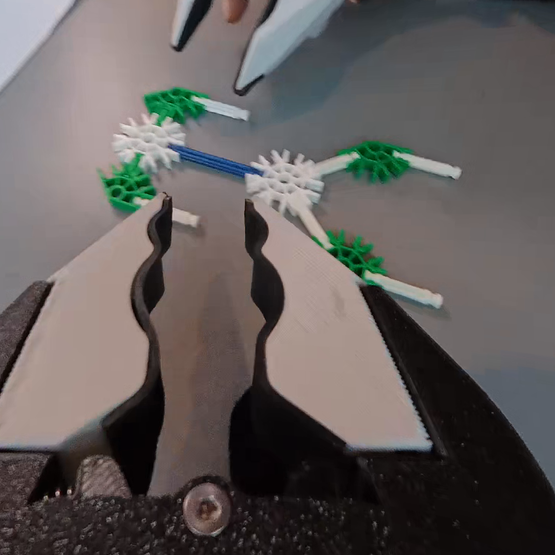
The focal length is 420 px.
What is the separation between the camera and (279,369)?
78 mm

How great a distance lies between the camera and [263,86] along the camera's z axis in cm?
24.4

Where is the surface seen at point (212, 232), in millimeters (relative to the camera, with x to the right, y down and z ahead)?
(-34, -23, 199)

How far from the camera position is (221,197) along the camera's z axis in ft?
0.681

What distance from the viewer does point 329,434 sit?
0.069 metres

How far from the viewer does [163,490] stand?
0.500 ft

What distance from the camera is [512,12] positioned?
29.9cm

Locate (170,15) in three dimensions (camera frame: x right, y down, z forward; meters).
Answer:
(-0.075, -0.180, 0.263)

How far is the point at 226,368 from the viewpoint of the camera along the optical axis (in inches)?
6.83

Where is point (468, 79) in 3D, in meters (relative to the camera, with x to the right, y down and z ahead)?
(0.111, -0.122, 0.265)

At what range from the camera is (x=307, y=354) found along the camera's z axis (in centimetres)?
8.2

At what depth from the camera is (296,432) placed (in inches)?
2.86
